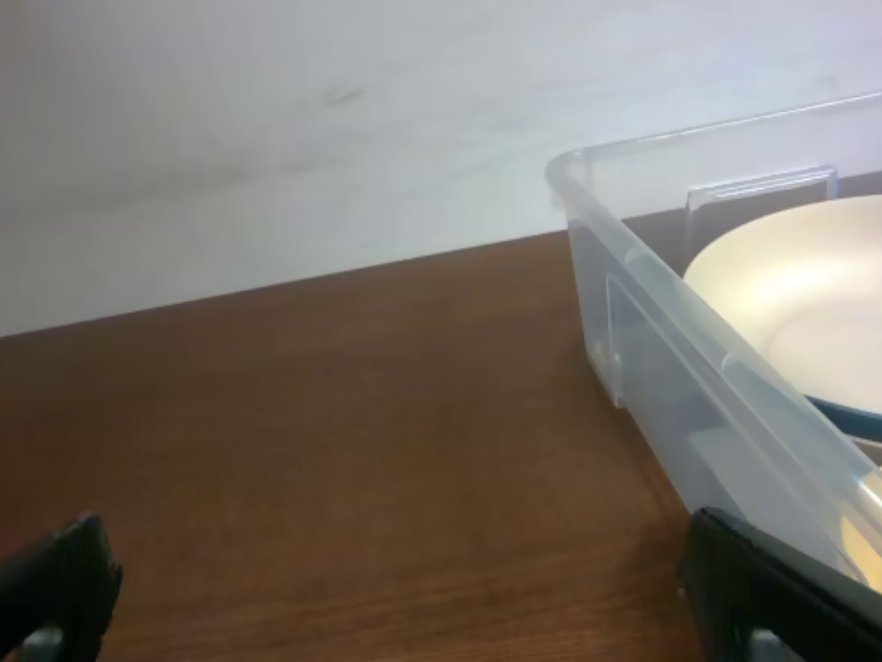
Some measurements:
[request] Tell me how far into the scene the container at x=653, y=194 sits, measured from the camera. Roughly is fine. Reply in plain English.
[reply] The picture puts the container at a depth of 382 millimetres.
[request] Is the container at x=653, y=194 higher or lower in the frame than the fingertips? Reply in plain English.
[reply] The container at x=653, y=194 is higher in the frame.
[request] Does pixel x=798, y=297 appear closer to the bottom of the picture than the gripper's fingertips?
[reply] No.
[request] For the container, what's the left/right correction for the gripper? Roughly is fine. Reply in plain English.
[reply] The lateral move that lines the hand up with the container is 160 millimetres right.
